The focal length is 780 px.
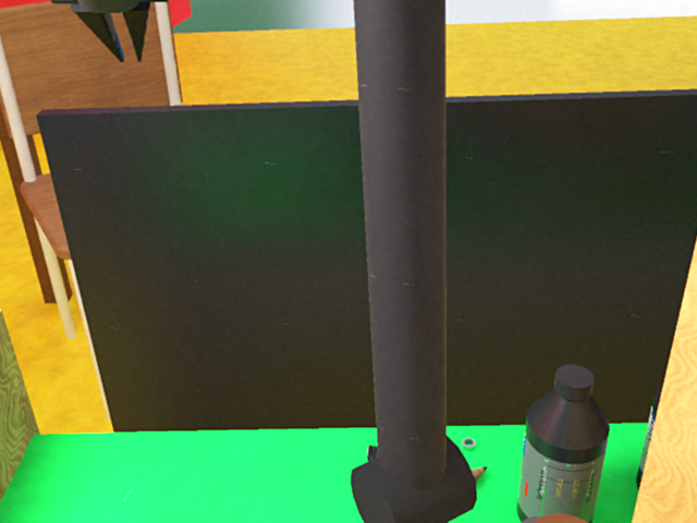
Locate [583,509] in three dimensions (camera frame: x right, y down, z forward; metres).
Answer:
(0.201, 0.212, 0.670)

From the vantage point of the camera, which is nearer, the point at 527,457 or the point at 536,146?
the point at 527,457

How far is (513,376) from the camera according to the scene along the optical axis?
109.5cm

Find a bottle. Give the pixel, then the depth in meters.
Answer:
(563,449), 0.633 meters

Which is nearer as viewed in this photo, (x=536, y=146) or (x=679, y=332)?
(x=679, y=332)

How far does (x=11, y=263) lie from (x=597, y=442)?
85.98 inches

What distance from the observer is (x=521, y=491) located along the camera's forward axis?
2.284 feet

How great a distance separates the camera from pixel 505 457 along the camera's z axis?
2.551 ft

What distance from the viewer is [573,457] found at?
2.082 ft

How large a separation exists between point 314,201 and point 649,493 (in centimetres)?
61.0

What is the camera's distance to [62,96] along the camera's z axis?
178.9cm

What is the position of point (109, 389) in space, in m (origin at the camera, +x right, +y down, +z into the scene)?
(-0.343, 0.183, 1.107)

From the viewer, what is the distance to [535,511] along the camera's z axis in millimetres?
682

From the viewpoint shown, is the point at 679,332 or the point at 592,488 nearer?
the point at 679,332

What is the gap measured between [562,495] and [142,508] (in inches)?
15.15

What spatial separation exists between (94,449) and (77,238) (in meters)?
0.298

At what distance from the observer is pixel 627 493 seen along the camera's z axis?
28.90 inches

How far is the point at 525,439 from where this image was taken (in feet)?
2.198
